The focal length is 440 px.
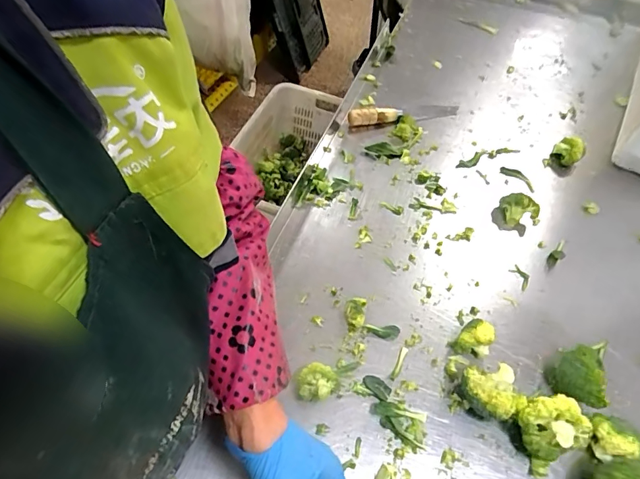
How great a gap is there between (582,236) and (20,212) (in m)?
0.705

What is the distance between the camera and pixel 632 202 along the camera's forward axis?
0.705 metres

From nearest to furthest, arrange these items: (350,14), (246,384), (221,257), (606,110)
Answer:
(221,257), (246,384), (606,110), (350,14)

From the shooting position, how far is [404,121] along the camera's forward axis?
0.734 m

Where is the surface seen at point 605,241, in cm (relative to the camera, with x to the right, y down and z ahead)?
(41.5, 0.3, 66.0)

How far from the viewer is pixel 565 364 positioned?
1.677 ft

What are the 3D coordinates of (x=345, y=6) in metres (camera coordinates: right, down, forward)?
(0.126, -1.185, 2.250)

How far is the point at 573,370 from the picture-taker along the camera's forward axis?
0.501 m

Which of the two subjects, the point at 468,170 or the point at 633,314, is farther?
the point at 468,170

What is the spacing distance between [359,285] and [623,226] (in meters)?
0.424

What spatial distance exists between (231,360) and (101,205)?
0.672 feet

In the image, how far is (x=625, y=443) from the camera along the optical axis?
46.0cm

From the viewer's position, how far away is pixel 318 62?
6.433 ft

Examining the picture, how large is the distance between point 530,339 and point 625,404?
11.9cm

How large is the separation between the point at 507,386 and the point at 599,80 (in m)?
0.685

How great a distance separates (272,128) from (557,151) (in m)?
1.136

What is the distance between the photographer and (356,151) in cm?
72.7

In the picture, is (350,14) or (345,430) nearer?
(345,430)

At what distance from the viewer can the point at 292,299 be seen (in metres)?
0.560

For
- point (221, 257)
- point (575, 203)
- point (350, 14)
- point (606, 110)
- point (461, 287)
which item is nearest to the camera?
point (221, 257)

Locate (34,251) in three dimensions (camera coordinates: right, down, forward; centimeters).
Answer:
(-11.7, 0.5, 17.7)

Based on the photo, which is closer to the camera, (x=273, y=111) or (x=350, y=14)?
(x=273, y=111)

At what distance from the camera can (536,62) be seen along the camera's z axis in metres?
0.840
